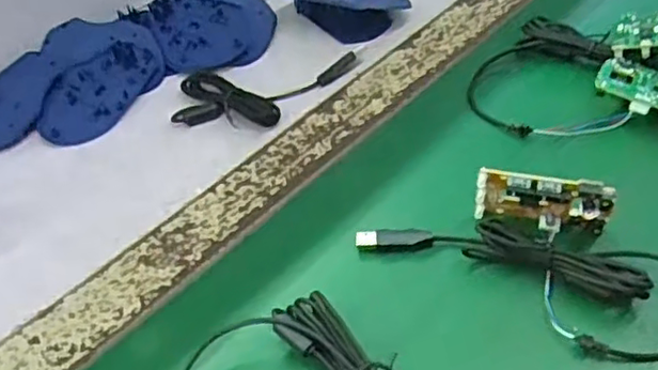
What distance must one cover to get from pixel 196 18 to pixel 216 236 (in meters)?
0.25

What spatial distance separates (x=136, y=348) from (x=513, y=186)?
9.43 inches

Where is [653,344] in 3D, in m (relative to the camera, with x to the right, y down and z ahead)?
(0.174, 0.086, 0.371)

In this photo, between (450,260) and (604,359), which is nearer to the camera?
(604,359)

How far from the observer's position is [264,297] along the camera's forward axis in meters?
0.41

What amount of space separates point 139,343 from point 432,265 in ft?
0.59

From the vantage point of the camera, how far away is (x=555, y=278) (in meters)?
0.40

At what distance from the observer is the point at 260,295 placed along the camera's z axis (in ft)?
1.35

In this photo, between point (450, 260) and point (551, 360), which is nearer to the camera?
point (551, 360)

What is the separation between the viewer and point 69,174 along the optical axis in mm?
512

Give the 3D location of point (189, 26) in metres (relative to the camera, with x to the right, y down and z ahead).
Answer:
(-0.124, -0.141, 0.611)

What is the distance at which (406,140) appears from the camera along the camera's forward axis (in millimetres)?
497

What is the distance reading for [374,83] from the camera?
545 mm

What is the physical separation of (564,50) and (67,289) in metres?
0.41

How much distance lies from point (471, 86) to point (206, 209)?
22.2 cm

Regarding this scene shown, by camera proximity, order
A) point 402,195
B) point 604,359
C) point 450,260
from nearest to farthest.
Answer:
point 604,359 < point 450,260 < point 402,195

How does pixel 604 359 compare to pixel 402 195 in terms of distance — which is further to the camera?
pixel 402 195

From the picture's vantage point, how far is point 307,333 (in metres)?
0.38

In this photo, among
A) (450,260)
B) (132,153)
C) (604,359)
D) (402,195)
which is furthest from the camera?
(132,153)

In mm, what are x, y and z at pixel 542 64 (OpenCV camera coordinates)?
(167, -94, 539)

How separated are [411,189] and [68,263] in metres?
0.23

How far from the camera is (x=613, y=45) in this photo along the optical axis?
1.682 feet

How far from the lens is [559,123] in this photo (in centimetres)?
49.3
